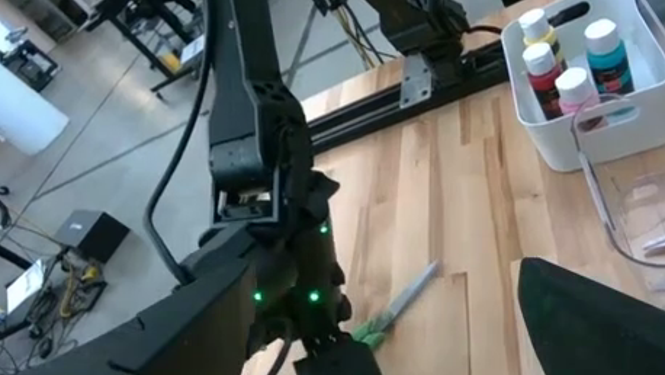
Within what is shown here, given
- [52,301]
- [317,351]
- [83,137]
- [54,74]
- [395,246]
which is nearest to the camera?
[317,351]

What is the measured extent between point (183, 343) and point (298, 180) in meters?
0.28

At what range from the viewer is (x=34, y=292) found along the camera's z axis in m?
3.04

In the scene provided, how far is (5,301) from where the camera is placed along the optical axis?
10.869ft

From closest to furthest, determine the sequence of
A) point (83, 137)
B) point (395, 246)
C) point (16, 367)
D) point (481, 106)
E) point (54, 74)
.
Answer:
point (395, 246)
point (481, 106)
point (16, 367)
point (83, 137)
point (54, 74)

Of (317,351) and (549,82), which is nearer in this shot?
(317,351)

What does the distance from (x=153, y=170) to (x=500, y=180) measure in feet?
11.46

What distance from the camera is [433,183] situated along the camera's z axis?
578mm

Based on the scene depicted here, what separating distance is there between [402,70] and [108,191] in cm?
373.3

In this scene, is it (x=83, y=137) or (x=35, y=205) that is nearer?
(x=35, y=205)

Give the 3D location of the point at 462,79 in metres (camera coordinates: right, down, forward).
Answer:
(0.180, -0.150, 0.646)

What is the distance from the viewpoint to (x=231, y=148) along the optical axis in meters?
0.35

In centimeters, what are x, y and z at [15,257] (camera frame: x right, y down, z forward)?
(-215.5, 48.0, 323.2)

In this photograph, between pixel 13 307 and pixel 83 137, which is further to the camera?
pixel 83 137

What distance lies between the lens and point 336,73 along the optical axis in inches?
116.81

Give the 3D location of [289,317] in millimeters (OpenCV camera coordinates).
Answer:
(-35, 106, 384)

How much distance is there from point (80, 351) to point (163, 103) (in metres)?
4.85

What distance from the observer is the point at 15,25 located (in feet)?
17.45

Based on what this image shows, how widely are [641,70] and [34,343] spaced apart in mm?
3366

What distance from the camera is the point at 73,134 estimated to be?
17.387 ft

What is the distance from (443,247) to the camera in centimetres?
50.6

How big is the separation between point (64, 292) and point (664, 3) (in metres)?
3.33

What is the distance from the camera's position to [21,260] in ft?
10.72
